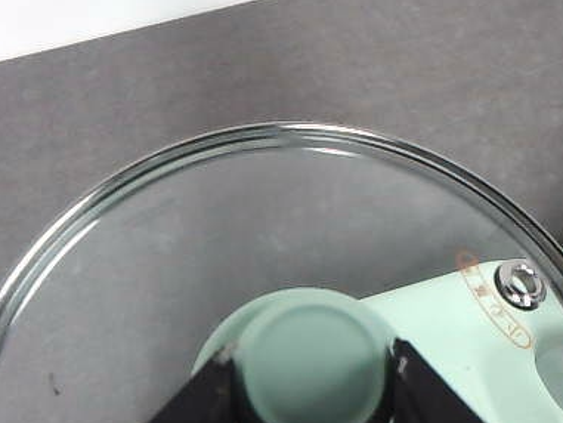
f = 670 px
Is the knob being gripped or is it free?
The knob is being gripped between the dark fingers at the bottom of the photo.

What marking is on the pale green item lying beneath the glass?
It has orange characters inside a long rounded orange outline.

how far past the lid @ x=124, y=295 is pixel x=460, y=27, depth-wise
In metres, please. Digits only.
0.376

What's the camera depth reading for pixel x=243, y=161 (metres)? Digits only.
0.184

From the viewpoint of this shot, is pixel x=219, y=22 under 0.78 m away?
Yes.

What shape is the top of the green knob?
Round

Which is further off, pixel x=498, y=229 or pixel x=386, y=17?
pixel x=386, y=17

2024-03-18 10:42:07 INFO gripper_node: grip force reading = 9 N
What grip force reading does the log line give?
9 N

